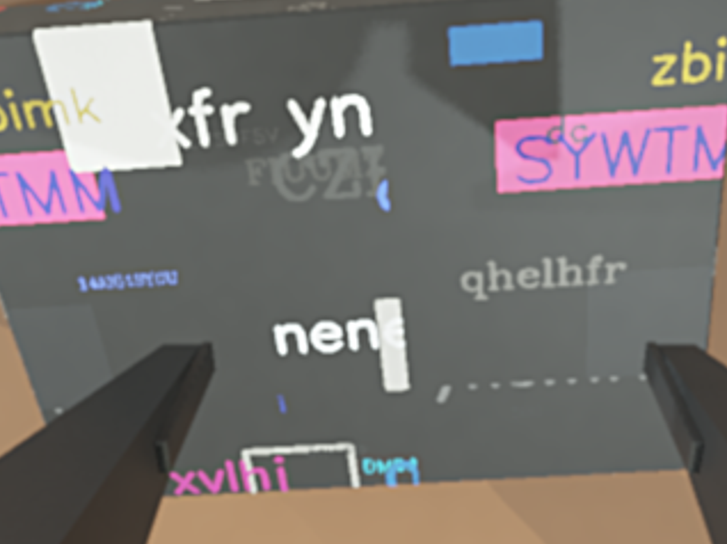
the box seen at (360,209) observed depth - 0.17 meters.
point (200,81) z distance from camera - 0.16 meters.
nearest pick (point (682,40), point (309,524)) - Point (682,40).
sensor-to-point (586,488) distance - 0.24 meters.
